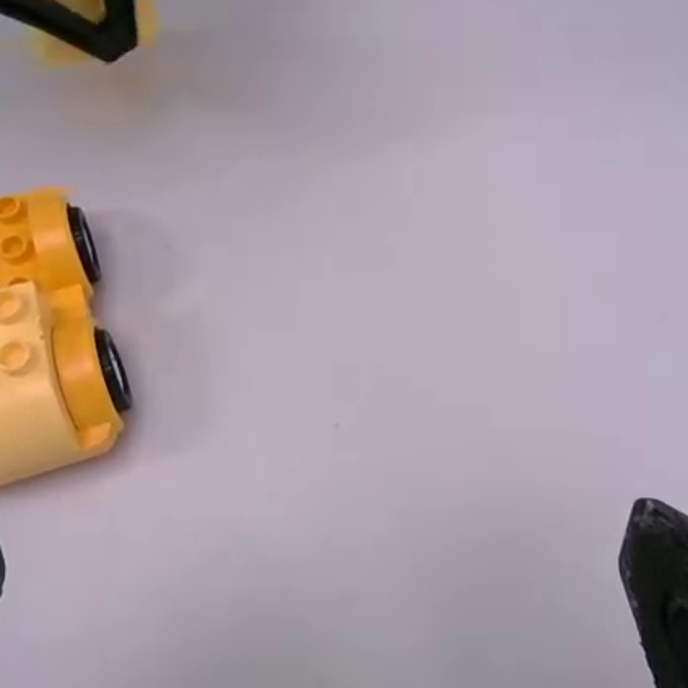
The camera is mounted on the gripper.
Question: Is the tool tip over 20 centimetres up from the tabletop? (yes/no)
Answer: No

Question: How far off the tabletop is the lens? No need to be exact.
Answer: The camera is at 20 centimetres.

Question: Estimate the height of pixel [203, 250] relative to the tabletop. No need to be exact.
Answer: It's 0 centimetres up.

